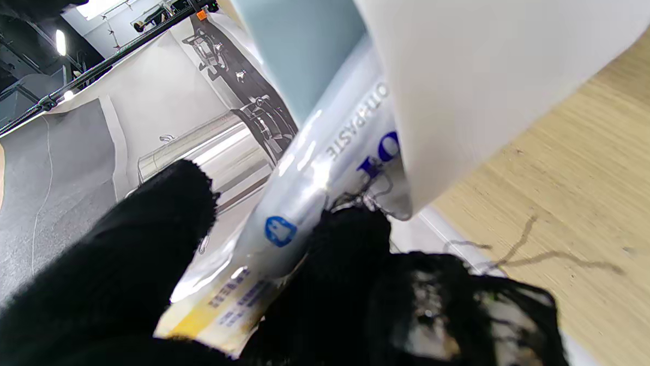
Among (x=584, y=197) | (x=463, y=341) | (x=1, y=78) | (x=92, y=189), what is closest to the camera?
(x=463, y=341)

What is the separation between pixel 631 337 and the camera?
19.2cm

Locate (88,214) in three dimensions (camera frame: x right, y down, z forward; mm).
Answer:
(-439, 59, 547)

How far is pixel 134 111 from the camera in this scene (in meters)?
0.719

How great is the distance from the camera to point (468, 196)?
0.269 metres

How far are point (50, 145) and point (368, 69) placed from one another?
92.6 centimetres

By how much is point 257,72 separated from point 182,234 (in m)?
0.694

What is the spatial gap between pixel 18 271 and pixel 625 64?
775mm

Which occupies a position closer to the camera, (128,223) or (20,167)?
(128,223)

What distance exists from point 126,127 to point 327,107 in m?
0.777

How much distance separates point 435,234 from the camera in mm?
383

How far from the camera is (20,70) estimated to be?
311.6 cm

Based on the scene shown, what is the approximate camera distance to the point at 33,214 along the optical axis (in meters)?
0.577

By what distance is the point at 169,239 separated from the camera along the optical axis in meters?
0.066

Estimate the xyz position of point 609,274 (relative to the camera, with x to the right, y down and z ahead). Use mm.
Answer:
(176, 57, 179)

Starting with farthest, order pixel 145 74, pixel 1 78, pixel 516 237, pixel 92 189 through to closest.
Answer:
1. pixel 1 78
2. pixel 145 74
3. pixel 92 189
4. pixel 516 237

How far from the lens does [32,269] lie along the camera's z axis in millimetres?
494

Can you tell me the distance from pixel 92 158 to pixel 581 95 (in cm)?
80.6

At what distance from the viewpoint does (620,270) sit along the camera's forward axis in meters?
0.170

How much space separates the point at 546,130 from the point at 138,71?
960 mm

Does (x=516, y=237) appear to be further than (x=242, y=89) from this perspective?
No

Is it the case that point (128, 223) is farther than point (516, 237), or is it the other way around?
point (516, 237)

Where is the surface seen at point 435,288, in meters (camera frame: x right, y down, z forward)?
(0.025, 0.024, 0.067)
